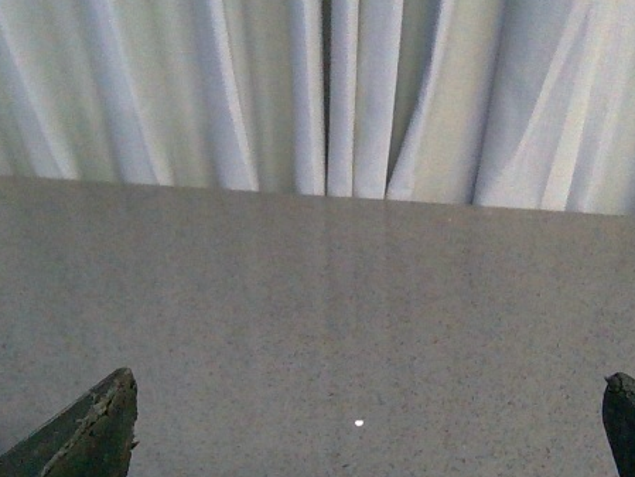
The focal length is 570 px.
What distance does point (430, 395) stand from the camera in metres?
0.41

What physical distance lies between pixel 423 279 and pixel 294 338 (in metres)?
0.14

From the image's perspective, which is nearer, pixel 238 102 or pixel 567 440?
pixel 567 440

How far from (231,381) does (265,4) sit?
1.337ft

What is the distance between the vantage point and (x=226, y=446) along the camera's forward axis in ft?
1.23

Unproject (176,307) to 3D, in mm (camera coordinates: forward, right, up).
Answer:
(512, -128, -63)

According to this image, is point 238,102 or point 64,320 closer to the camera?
point 64,320

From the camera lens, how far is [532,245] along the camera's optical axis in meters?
0.58

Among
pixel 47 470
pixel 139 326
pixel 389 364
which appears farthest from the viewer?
pixel 139 326

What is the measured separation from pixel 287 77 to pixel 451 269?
0.29m

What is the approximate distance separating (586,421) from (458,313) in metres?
0.14

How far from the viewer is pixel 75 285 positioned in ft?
1.80

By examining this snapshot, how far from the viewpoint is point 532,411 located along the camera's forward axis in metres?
0.39

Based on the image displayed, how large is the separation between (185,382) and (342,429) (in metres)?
0.13

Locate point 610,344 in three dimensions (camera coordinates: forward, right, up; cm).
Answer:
(44.3, 23.5, -8.5)

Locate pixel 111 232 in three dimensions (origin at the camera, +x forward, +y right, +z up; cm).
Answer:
(64.0, -23.4, 0.6)

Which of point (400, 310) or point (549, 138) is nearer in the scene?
point (400, 310)

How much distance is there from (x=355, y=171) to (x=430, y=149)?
91mm

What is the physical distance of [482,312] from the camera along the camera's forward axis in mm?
487

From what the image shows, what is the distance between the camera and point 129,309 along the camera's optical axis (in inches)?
20.16

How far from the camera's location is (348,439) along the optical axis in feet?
1.23

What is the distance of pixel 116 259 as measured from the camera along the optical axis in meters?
0.59

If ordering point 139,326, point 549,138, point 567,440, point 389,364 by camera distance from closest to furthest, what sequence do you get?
point 567,440 < point 389,364 < point 139,326 < point 549,138
